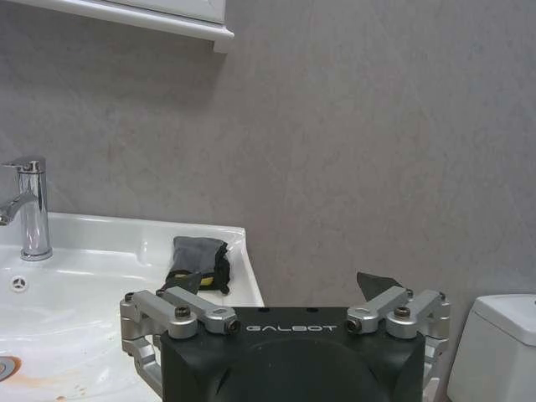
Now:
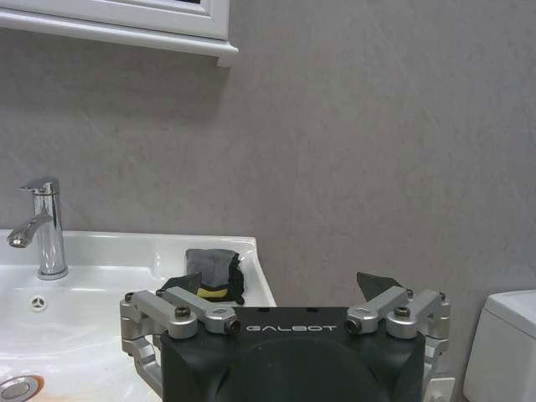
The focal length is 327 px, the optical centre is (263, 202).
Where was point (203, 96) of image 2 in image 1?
[198, 82]
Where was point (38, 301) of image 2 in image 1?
[19, 281]
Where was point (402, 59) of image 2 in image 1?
[401, 54]
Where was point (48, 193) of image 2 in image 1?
[34, 172]
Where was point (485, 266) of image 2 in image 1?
[475, 268]
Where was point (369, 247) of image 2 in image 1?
[360, 244]
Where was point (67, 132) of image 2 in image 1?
[57, 112]
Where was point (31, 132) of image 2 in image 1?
[19, 110]
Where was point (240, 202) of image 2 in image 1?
[231, 191]
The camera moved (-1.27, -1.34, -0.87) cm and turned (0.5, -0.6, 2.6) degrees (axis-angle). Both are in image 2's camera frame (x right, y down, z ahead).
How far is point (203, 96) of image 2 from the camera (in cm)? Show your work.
In image 1: (198, 82)
Lens distortion: small
With the camera's turn undone = (198, 82) rotated by (-0.5, 0.6, -2.6) degrees = (196, 88)
Parallax in y = 88 - 96 = -8 px, too small to triangulate
Depth ≈ 67.5 cm
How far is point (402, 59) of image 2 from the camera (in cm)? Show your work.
In image 1: (401, 54)
Lens distortion: small
With the camera's turn undone = (401, 54) rotated by (-0.5, 0.6, -2.6) degrees = (398, 51)
Parallax in y = 51 - 59 = -8 px, too small to triangulate
Depth ≈ 73.1 cm
